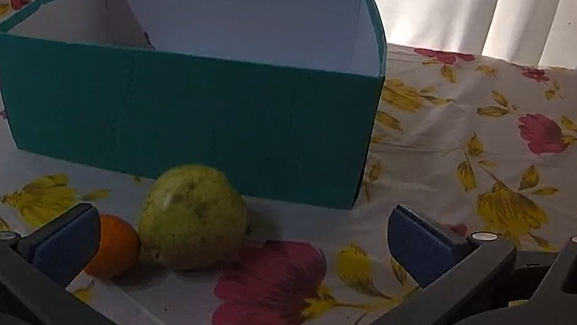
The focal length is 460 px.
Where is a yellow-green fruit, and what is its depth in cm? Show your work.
Position in the image: (193, 216)
Edge pixels: (140, 217), (246, 217)
Span in pixels = 246 - 140 = 106 px
Actual span ~ 6.1 cm
Distance from the camera = focal length * actual span / span in pixels = 460 * 6.1 / 106 = 26.5 cm
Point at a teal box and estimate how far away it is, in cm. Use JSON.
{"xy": [139, 67], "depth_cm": 28.7}
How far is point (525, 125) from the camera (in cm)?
42.5
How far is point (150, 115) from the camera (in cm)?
30.6
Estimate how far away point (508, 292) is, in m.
0.07
